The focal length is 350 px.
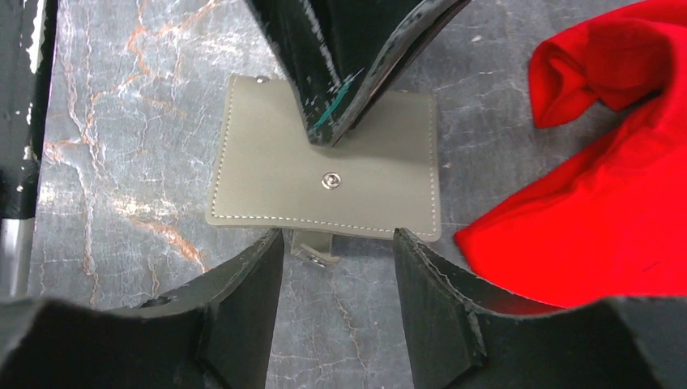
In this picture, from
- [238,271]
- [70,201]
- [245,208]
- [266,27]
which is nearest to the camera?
[238,271]

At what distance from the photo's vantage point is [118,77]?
0.605ft

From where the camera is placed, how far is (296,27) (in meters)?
0.122

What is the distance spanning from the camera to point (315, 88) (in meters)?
0.137

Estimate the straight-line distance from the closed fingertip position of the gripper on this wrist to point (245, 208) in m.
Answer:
0.043

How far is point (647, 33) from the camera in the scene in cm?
14.5

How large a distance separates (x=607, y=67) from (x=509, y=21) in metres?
0.056

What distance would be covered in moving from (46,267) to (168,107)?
0.108 meters

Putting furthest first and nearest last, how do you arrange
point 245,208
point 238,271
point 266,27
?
point 245,208 > point 266,27 > point 238,271

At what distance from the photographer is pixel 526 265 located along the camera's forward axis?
189mm

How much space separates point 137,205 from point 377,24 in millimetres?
157

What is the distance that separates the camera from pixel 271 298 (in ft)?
0.418

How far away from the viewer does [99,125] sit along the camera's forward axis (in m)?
0.185

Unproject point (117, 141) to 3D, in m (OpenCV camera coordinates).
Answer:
(-0.119, -0.029, 0.185)

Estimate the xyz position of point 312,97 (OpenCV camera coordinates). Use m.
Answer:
(-0.012, -0.039, 0.140)

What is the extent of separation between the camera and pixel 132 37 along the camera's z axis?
0.604 ft

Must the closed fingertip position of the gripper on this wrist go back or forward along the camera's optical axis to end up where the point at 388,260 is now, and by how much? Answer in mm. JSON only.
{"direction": "forward", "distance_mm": 46}

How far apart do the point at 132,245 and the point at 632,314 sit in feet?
0.687

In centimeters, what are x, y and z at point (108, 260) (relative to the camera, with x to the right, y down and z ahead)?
(-12.6, 3.5, 18.7)

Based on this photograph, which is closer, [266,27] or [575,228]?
[266,27]

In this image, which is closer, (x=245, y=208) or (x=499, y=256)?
(x=245, y=208)

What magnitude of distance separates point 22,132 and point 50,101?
0.022m

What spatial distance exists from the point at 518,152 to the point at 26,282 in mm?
278

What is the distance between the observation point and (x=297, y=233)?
0.191m

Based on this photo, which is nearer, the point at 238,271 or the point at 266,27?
the point at 238,271

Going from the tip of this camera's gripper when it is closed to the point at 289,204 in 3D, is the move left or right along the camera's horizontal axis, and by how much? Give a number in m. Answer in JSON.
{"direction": "left", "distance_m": 0.022}

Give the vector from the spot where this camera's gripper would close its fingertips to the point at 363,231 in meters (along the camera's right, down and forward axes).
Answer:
(0.011, -0.001, 0.009)
